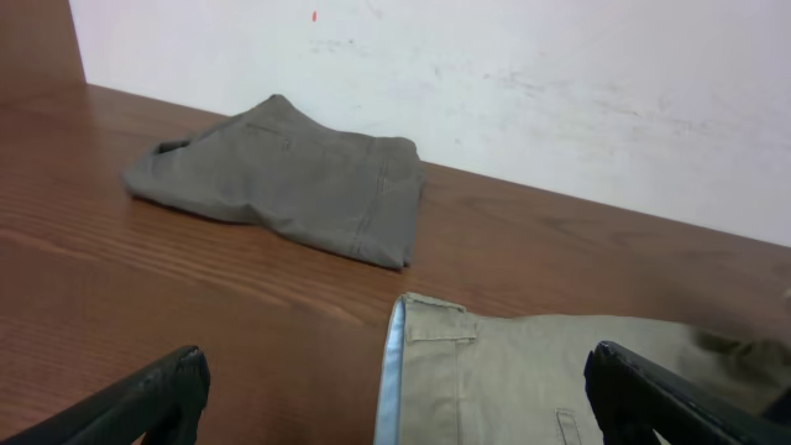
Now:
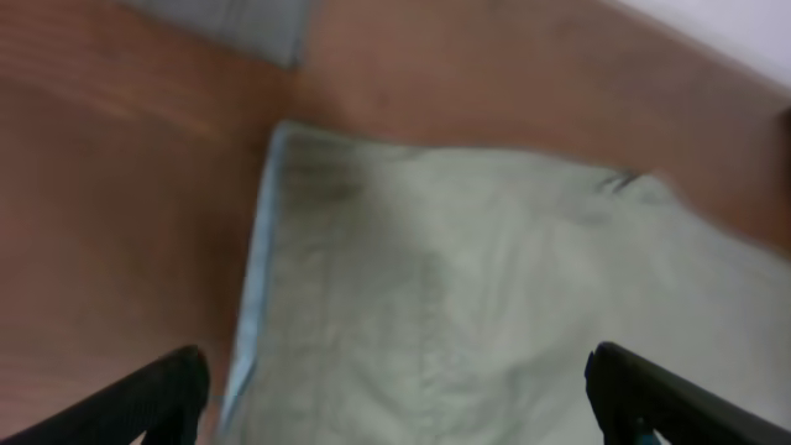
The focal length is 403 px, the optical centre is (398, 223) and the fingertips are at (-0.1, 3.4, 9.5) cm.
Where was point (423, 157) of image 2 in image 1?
[525, 320]
